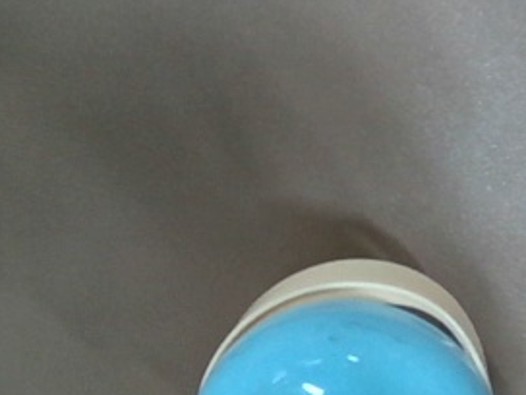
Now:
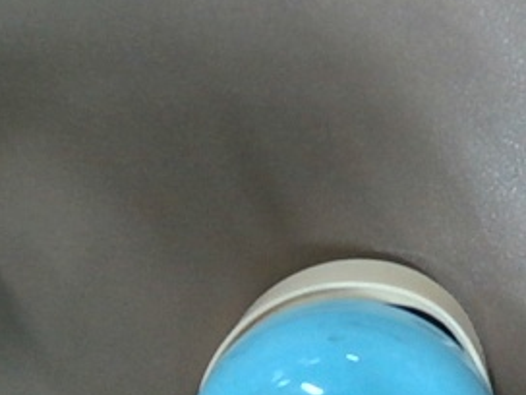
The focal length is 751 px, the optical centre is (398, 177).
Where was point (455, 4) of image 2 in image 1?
out of view
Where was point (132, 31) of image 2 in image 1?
out of view
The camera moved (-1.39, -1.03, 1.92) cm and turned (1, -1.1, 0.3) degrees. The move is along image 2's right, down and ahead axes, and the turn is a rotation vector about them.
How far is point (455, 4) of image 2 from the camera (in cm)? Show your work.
Same point in image 1: out of view, so can't triangulate
Depth by eye ≈ 14.8 cm
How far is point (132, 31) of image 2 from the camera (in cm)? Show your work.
Same point in image 1: out of view, so can't triangulate
Depth by eye ≈ 14.6 cm
